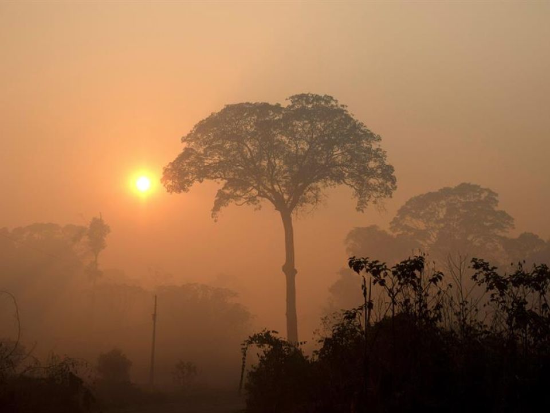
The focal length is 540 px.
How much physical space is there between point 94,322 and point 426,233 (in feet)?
145

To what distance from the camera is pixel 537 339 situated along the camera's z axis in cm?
1138

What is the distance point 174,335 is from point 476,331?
188ft

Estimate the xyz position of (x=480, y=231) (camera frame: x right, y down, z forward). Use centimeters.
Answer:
(2115, 257, 5516)

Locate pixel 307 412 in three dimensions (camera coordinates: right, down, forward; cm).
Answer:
(74, 467, 1218)

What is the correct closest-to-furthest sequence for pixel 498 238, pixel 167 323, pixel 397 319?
1. pixel 397 319
2. pixel 498 238
3. pixel 167 323

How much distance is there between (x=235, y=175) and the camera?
110 ft

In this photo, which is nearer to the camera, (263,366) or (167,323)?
(263,366)

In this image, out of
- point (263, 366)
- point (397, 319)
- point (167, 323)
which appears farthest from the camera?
point (167, 323)

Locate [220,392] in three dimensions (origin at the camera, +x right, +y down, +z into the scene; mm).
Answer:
(-3654, 12547, 36156)

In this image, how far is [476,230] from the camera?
181 ft

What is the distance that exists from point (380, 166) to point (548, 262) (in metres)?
33.4

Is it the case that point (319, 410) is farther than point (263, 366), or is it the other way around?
point (263, 366)

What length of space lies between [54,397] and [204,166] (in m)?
17.9

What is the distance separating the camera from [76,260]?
79125 millimetres

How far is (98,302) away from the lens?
255ft

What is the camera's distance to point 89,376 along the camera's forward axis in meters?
20.5

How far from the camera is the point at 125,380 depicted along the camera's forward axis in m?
34.2

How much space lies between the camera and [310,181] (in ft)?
109

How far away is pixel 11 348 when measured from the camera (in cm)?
3731

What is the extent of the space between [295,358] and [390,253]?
47649mm

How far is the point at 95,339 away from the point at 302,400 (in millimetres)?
53245
